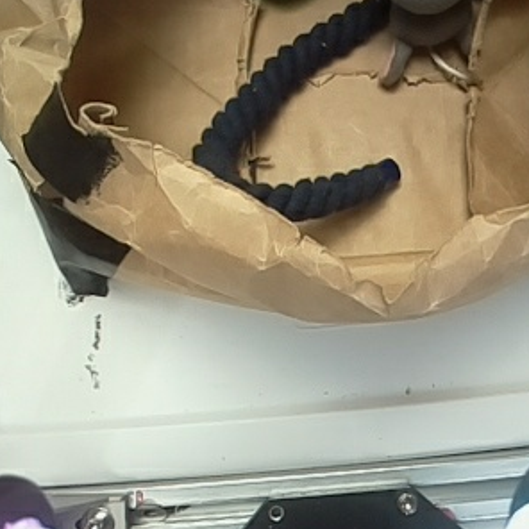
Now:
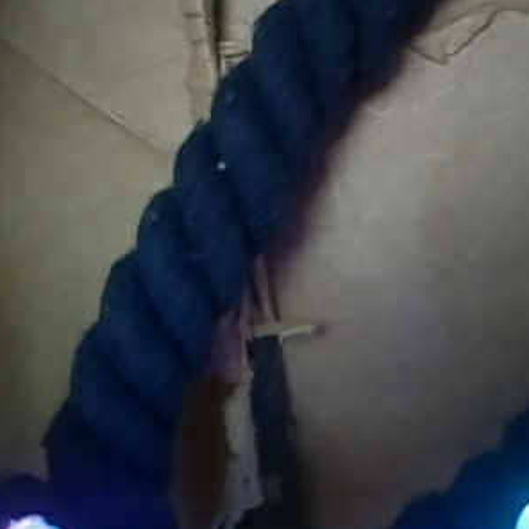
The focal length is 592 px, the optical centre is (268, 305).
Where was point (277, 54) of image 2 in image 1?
[271, 67]
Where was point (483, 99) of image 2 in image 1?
[329, 98]
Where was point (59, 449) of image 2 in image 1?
[198, 150]
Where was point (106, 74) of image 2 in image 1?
[205, 76]
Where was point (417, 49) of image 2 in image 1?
[310, 81]
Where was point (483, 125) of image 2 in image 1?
[329, 106]
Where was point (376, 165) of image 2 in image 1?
[295, 114]
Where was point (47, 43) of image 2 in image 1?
[185, 64]
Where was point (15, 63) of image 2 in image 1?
[170, 68]
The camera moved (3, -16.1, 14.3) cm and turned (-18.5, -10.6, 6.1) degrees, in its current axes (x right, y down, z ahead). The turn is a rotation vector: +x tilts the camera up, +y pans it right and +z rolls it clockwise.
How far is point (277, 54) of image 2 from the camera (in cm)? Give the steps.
In image 1: (271, 67)
Lens distortion: small
Corrected for the turn = (271, 67) rotated by (18.5, 10.6, -6.1) degrees = (352, -211)
Disparity in y = -211 - 54 = -265 px
Pixels from centre = -211 - 305 = -516 px
Depth = (focal length · move down - pixels from centre · move ahead) / disparity = (592 · (-16.1) - (-516) · 14.3) / (-265) = (-9531.2 - (-7378.8)) / (-265) = -2152.4 / (-265) = 8.1 cm
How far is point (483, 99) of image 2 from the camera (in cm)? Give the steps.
In image 1: (329, 98)
Lens distortion: small
Corrected for the turn = (329, 98) rotated by (18.5, 10.6, -6.1) degrees = (428, -182)
Disparity in y = -182 - 99 = -281 px
Pixels from centre = -182 - 305 = -487 px
Depth = (focal length · move down - pixels from centre · move ahead) / disparity = (592 · (-16.1) - (-487) · 14.3) / (-281) = (-9531.2 - (-6964.1)) / (-281) = -2567.1 / (-281) = 9.1 cm
